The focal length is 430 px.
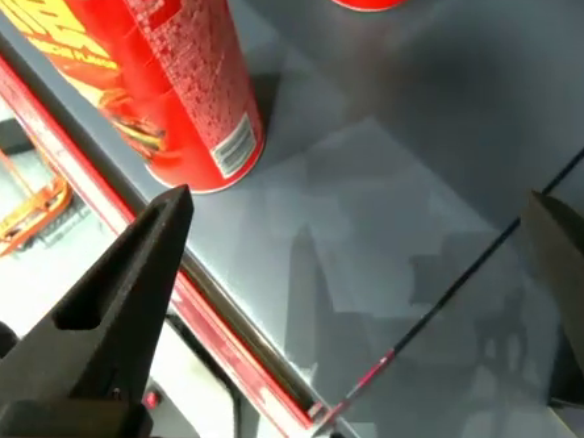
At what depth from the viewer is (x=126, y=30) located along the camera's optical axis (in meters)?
0.13

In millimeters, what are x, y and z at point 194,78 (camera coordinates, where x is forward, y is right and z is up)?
(168, -37, 54)

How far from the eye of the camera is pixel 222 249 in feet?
0.75

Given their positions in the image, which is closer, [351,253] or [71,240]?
[351,253]

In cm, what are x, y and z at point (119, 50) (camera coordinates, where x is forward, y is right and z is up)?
(13.9, -5.4, 5.3)

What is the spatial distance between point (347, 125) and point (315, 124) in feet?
0.06

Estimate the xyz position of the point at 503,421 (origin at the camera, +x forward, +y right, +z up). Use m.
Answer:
(0.194, 0.098, -0.095)

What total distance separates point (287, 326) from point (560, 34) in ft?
0.82

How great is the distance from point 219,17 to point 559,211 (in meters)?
0.13

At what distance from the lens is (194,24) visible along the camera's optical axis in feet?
0.50

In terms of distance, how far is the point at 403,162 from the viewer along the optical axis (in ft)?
0.79

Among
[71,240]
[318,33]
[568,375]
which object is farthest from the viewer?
[71,240]

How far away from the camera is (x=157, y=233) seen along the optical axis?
10.4 cm

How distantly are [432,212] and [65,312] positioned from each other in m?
0.19

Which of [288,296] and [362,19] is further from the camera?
[362,19]

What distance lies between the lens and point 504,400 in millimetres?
197

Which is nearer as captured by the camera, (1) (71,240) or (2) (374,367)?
(2) (374,367)

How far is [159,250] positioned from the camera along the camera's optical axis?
0.10 metres

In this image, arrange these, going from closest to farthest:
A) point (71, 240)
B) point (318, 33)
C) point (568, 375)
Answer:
1. point (568, 375)
2. point (318, 33)
3. point (71, 240)

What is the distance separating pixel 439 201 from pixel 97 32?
0.18m

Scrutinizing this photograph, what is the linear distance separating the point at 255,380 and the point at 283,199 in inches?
3.66

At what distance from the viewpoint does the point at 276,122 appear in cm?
25.2

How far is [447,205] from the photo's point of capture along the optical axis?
9.07 inches
